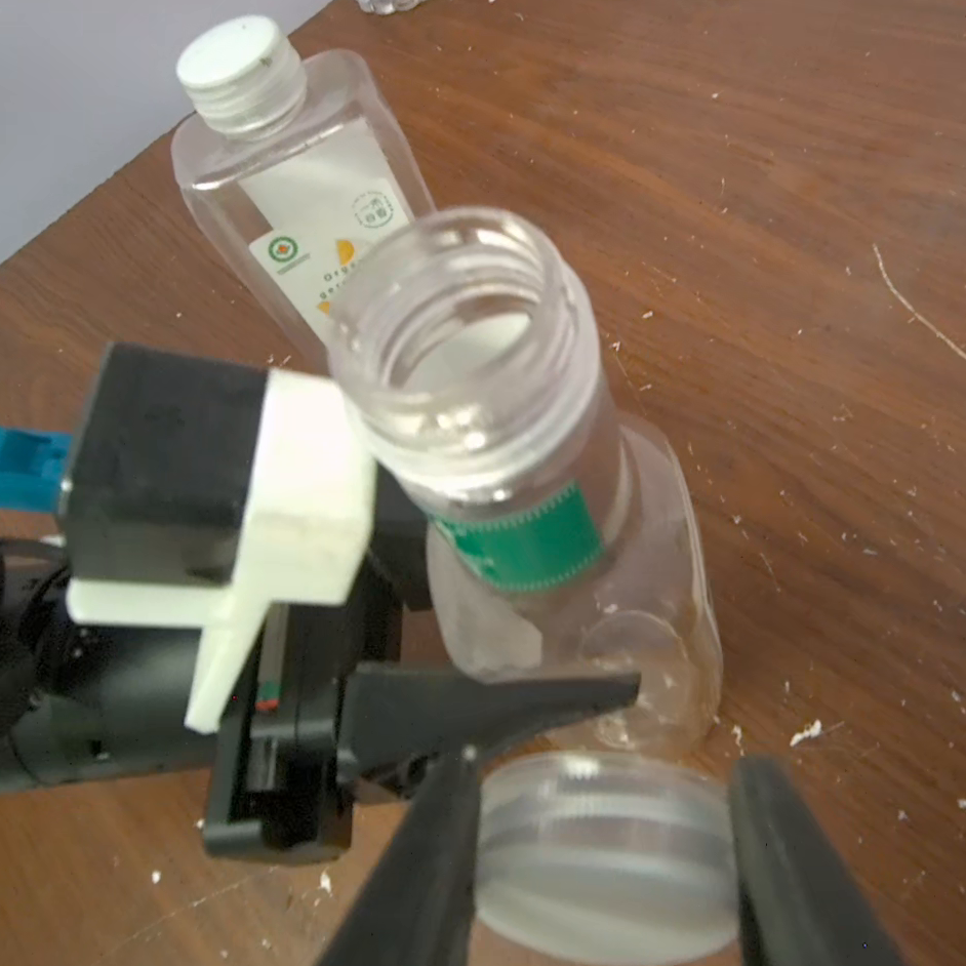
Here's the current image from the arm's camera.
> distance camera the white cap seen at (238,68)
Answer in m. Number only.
0.237
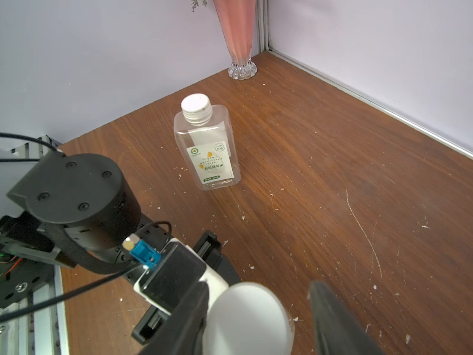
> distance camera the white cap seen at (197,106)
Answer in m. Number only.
0.269
